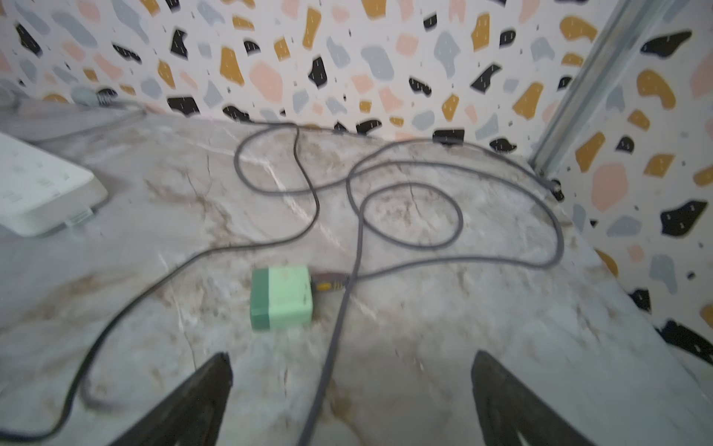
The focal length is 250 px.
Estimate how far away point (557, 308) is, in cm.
22.3
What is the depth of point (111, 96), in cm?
47.1
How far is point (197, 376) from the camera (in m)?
0.08
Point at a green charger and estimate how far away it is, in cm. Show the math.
Pixel: (280, 298)
Edges: (250, 299), (312, 295)
Apparent size = √((312 - 250)² + (299 - 295)²) = 62 px
Actual size ≈ 4.4 cm
Depth = focal length × actual size / apparent size = 250 × 4.4 / 62 = 17.7 cm
